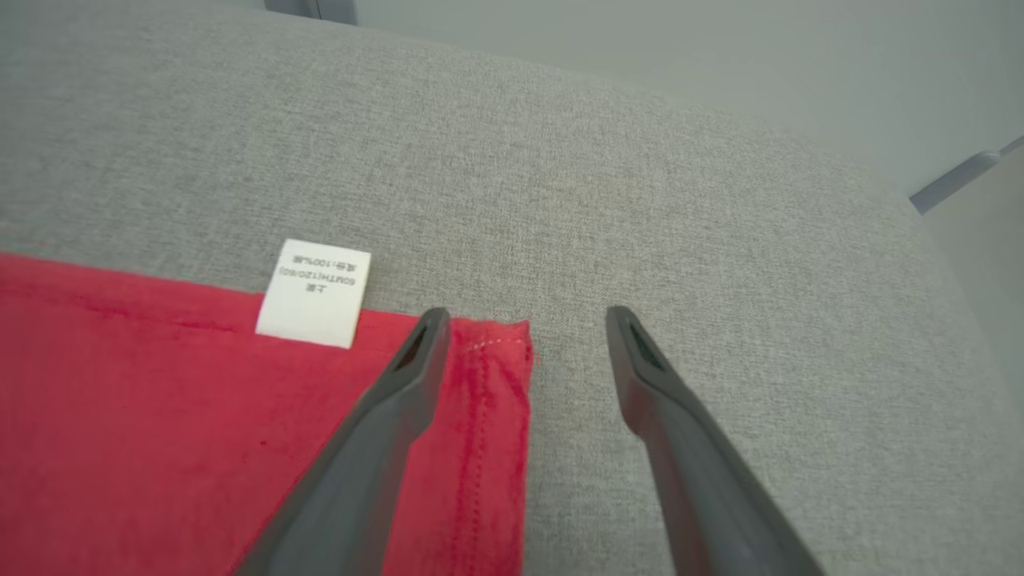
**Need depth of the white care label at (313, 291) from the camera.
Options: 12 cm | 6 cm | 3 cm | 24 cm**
12 cm

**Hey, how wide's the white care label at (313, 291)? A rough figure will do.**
3 cm

